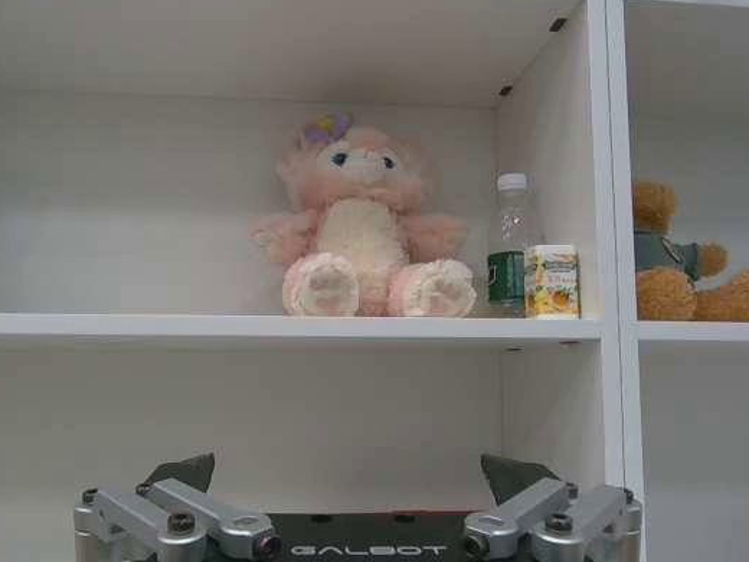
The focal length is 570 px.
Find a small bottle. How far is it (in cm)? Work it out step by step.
Position in the image: (512, 234)
Opposite edges: (489, 244), (532, 244)
Apparent size = 532 - 489 = 43 px
Actual size ≈ 4.7 cm
Distance = focal length * actual size / apparent size = 570 * 4.7 / 43 = 62.3 cm
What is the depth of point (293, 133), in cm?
76.4
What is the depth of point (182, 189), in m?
0.746
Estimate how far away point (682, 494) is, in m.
0.780
